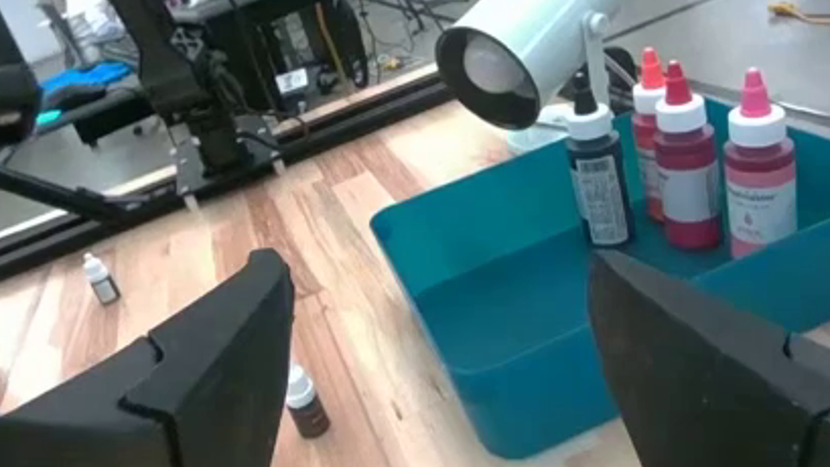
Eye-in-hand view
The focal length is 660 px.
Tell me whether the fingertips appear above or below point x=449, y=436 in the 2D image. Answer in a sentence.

The fingertips appear above point x=449, y=436 in the 2D image.

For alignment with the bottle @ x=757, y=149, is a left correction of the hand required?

no

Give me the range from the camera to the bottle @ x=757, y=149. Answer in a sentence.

It's about 34.9cm away.

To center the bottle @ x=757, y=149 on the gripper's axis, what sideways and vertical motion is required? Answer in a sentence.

Move 19.2cm to the right and 6.1cm down.

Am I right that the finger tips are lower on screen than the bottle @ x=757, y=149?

Yes.

